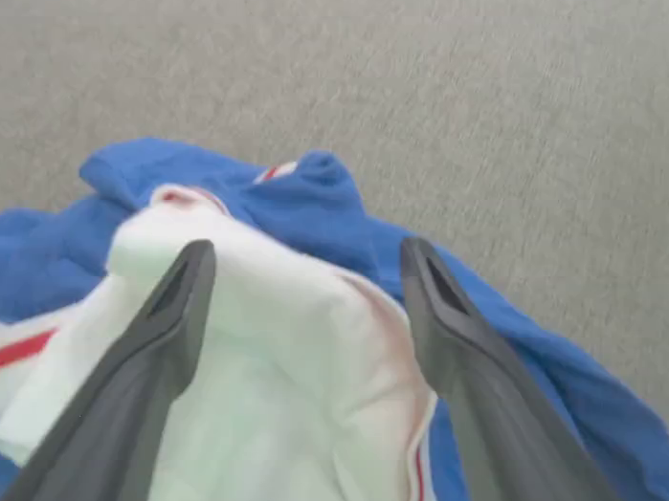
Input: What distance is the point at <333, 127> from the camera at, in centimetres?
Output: 21.6 centimetres, roughly.
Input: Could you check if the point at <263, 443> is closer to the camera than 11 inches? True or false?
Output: true
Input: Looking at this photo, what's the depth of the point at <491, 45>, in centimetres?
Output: 25.8 centimetres or so.
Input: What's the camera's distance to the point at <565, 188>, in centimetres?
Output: Close to 22.6 centimetres.
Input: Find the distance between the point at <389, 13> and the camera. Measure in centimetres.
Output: About 25.7 centimetres.
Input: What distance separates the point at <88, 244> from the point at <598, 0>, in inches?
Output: Just about 12.8 inches.
